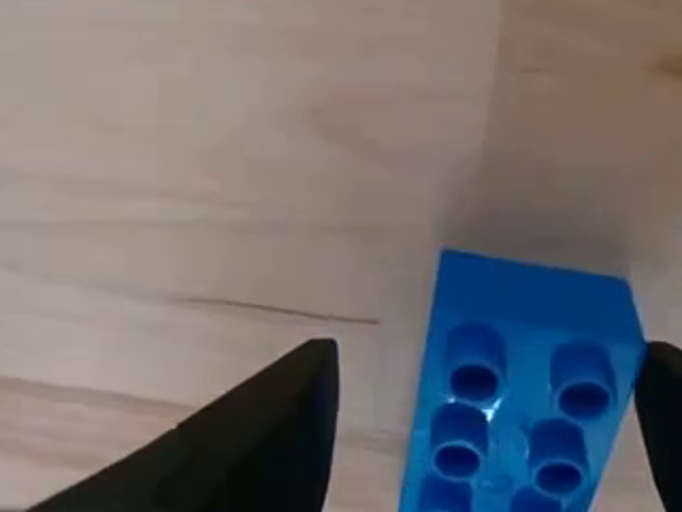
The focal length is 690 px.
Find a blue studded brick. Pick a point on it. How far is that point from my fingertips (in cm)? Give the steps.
Where the fingertips would meet: pixel (494, 360), depth ≈ 10.9 cm
Blue studded brick: pixel (518, 432), depth ≈ 10.5 cm
Forward = object depth - fingertip depth = 10.5 - 10.9 = -0.4 cm
Right of the fingertips ≈ 0.3 cm
Down from the fingertips ≈ 1.0 cm
Total distance = √(forward² + right² + down²) = √((-0.4)² + 0.3² + 1.0²) = 1.1 cm
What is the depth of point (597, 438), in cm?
10.3
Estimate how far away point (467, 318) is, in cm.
9.9
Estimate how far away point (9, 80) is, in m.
0.108
